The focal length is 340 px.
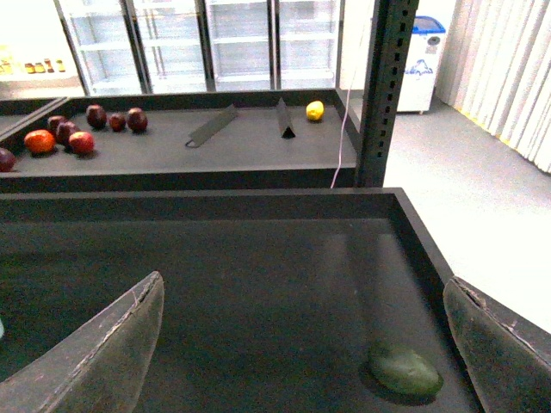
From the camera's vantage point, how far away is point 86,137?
1.16 metres

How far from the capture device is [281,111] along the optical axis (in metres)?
1.37

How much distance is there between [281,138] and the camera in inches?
47.58

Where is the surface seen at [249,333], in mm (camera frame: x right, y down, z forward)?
(-43, 199, 555)

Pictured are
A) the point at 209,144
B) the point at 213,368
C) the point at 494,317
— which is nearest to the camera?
the point at 494,317

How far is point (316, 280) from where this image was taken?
0.65 meters

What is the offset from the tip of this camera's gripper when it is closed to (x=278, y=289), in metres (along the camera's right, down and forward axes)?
(-0.003, 0.123, 0.533)

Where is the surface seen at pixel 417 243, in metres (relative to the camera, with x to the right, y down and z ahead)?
(0.270, 0.063, 0.650)

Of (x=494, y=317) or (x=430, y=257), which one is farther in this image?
(x=430, y=257)

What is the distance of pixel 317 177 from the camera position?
881 mm

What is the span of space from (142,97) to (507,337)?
1625 mm

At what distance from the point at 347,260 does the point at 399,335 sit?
19.2 centimetres

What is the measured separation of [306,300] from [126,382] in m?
0.55

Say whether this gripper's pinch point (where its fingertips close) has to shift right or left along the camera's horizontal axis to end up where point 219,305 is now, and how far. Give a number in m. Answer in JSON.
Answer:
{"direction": "left", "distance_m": 0.108}

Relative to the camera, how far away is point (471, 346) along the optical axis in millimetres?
88

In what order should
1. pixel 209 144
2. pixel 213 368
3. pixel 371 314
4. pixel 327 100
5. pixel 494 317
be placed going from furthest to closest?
1. pixel 327 100
2. pixel 209 144
3. pixel 371 314
4. pixel 213 368
5. pixel 494 317

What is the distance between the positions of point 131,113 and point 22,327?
0.93 m

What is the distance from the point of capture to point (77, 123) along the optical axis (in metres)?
1.41

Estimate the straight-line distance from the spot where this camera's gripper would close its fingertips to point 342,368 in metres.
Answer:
0.46

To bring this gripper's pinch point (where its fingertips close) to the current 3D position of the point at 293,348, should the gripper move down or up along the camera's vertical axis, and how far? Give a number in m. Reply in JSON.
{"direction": "down", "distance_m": 0.192}

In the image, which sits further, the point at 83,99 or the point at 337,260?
the point at 83,99

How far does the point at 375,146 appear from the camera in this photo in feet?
2.45

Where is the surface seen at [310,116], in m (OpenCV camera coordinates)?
(0.135, -0.368, 1.339)

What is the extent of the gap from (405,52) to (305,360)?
56.4cm

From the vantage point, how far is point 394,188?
2.601 ft

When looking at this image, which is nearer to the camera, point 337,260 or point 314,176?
point 337,260

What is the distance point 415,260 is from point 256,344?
0.34m
